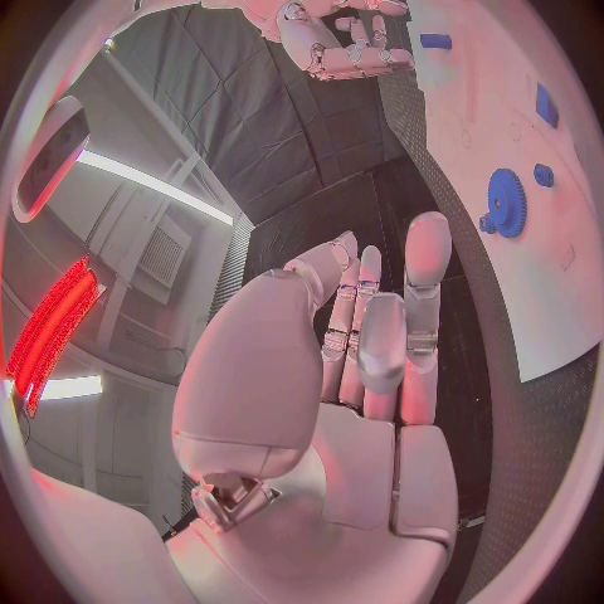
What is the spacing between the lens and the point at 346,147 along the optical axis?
84.6cm

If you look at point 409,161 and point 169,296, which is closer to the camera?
point 409,161

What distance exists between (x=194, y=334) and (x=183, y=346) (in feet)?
0.483

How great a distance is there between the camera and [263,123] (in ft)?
2.544

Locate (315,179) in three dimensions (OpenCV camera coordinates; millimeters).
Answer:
(68, -670, 1041)

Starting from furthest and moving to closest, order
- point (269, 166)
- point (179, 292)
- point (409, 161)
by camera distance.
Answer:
point (179, 292), point (269, 166), point (409, 161)

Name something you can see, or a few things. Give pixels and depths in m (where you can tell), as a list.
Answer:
- wall vent [161,256]: 1.335 m
- glowing red panel [50,334]

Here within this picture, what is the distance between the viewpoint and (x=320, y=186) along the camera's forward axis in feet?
3.550

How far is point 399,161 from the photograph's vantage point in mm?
808

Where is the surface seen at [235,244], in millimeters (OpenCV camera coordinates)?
(-654, -441, 1504)

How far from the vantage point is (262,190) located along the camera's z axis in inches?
45.15

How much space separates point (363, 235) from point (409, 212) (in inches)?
10.02

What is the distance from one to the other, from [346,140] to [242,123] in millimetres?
628

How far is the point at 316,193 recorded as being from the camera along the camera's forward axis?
1.116 metres

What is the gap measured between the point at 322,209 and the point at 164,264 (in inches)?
62.12

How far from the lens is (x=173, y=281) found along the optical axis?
1.432 m

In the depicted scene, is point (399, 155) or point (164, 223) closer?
point (399, 155)

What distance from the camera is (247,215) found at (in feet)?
4.371
